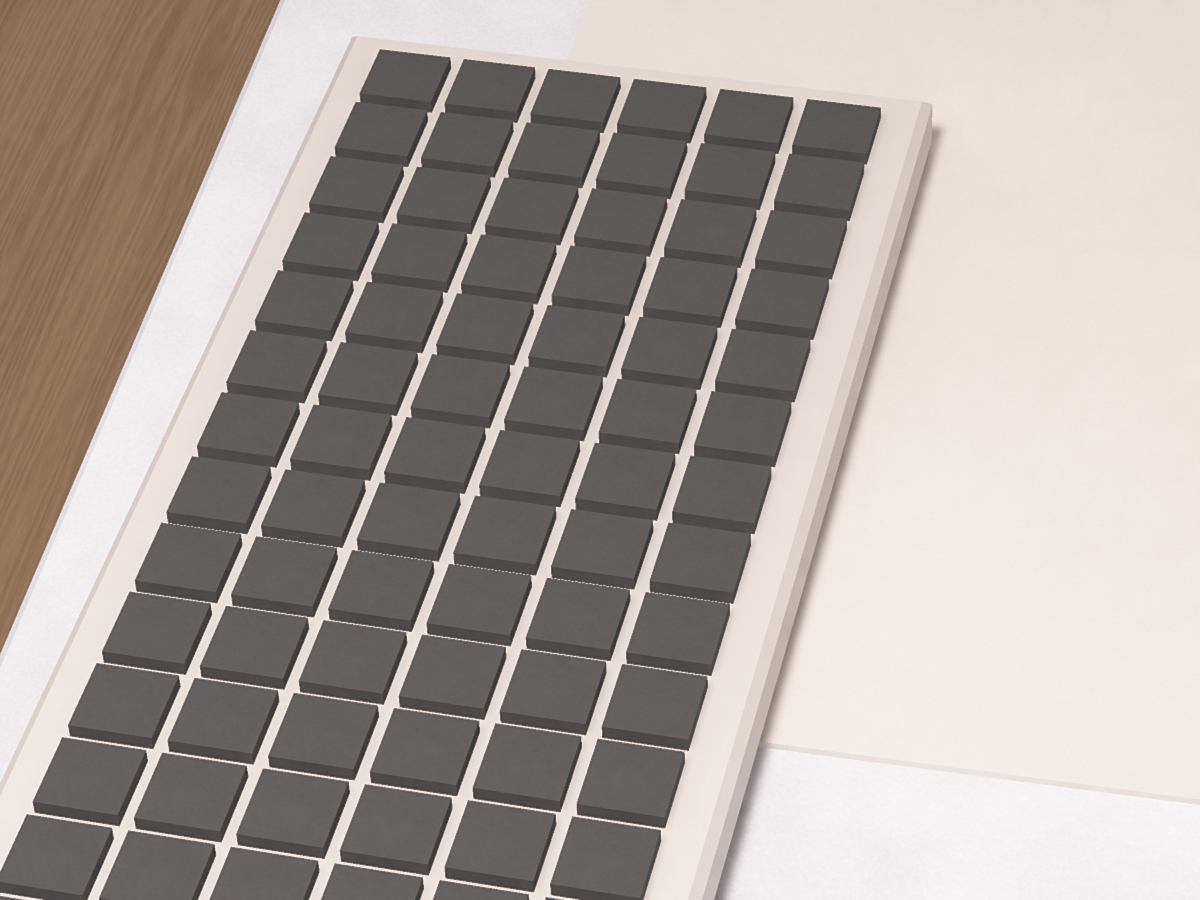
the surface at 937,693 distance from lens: 73.4 cm
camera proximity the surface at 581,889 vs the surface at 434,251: the surface at 581,889
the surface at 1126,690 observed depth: 73.3 cm
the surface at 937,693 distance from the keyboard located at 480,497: 9.5 cm
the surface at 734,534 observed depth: 74.3 cm
